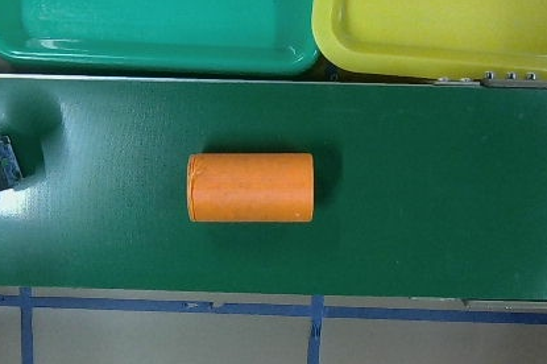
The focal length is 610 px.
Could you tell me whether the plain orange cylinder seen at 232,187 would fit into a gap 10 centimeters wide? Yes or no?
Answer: yes
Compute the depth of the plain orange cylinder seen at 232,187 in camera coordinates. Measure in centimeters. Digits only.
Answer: 38.3
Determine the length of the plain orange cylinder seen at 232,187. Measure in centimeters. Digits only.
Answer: 7.8
